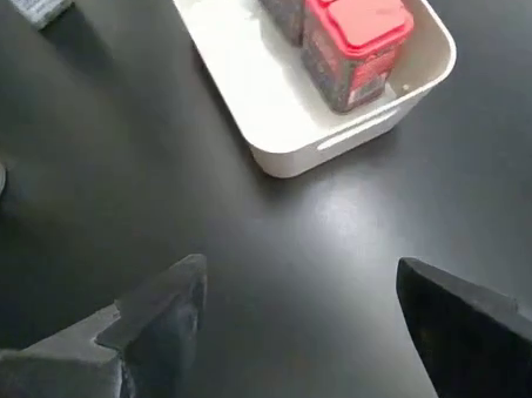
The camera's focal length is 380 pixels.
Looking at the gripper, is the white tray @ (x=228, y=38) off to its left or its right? left
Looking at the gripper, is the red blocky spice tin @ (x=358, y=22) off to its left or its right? right
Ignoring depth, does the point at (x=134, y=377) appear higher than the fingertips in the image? No.
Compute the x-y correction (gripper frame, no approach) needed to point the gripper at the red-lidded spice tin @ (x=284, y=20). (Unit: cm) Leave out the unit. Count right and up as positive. 0.3, 8.8
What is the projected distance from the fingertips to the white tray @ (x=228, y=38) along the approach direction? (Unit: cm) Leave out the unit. 25.4
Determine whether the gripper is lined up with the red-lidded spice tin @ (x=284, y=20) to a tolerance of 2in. No.
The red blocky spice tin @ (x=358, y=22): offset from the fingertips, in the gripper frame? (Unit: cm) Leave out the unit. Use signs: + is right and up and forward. 4.4, 7.9, 15.4
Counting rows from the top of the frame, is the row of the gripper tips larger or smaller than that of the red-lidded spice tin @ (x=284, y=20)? Larger.
